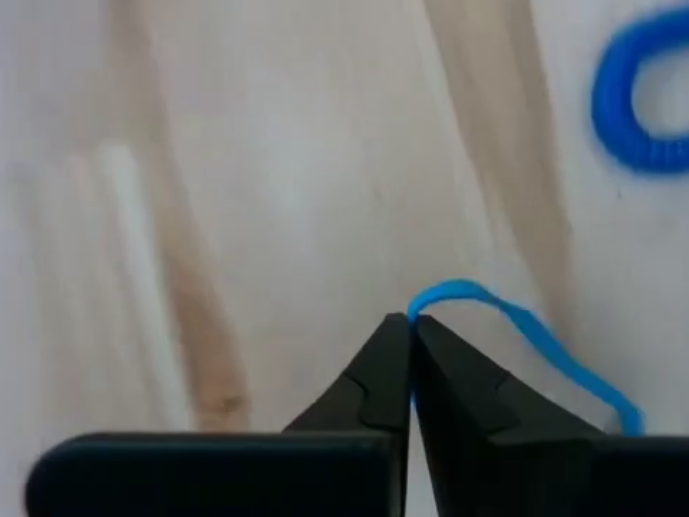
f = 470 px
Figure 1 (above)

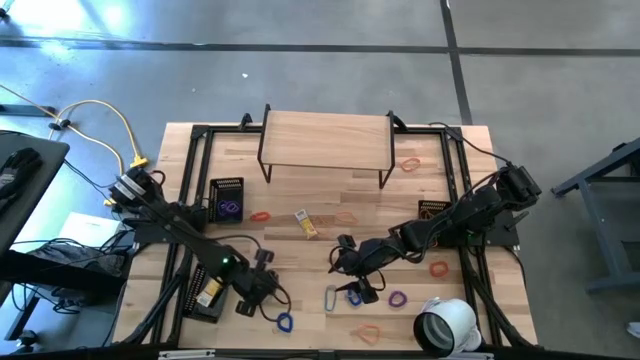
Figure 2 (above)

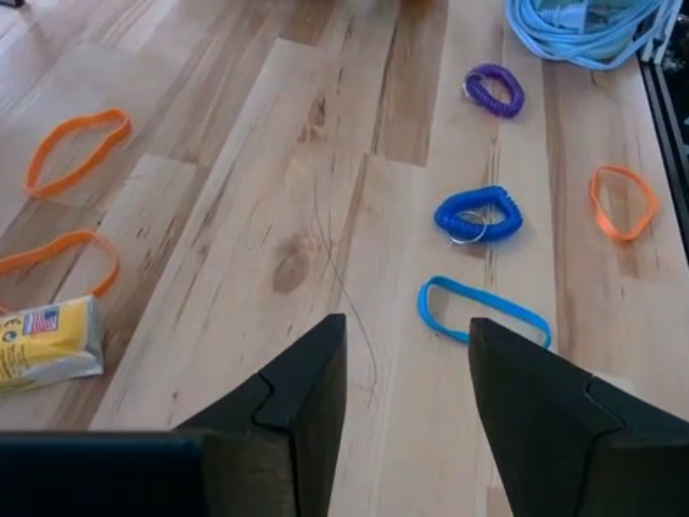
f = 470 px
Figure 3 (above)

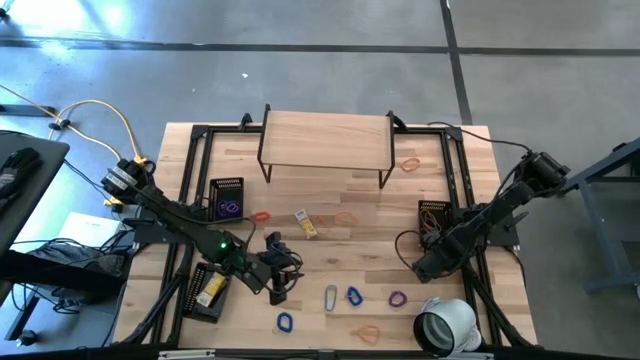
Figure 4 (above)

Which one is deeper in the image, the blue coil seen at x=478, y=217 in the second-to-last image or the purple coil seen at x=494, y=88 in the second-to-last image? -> Looks like the purple coil.
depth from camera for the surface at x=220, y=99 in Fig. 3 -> Somewhere near 32.8 cm.
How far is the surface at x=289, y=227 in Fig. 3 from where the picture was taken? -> Estimated at 27.7 cm.
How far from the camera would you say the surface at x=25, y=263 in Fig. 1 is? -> Maybe 13.9 cm.
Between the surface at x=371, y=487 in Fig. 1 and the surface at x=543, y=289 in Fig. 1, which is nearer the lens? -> That's the surface at x=371, y=487 in Fig. 1.
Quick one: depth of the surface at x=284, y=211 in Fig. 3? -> Somewhere near 28.3 cm.
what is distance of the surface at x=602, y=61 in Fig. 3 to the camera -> Its depth is about 40.5 cm.
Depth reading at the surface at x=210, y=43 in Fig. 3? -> It's roughly 35.8 cm from the lens.
